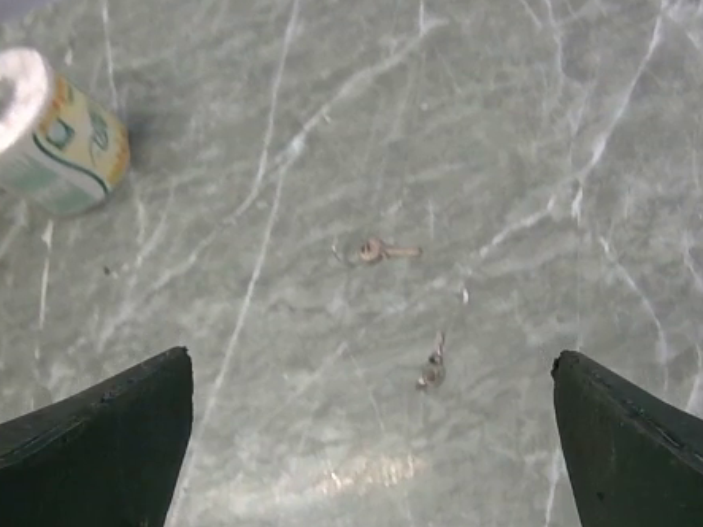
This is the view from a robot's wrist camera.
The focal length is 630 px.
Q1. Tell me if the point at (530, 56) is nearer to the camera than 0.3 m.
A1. No

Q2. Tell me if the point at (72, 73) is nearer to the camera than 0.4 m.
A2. No

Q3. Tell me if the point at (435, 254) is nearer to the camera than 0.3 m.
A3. No

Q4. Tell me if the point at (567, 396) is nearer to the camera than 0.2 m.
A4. Yes

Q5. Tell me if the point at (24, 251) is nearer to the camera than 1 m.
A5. Yes

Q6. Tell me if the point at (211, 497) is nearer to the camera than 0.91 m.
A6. Yes

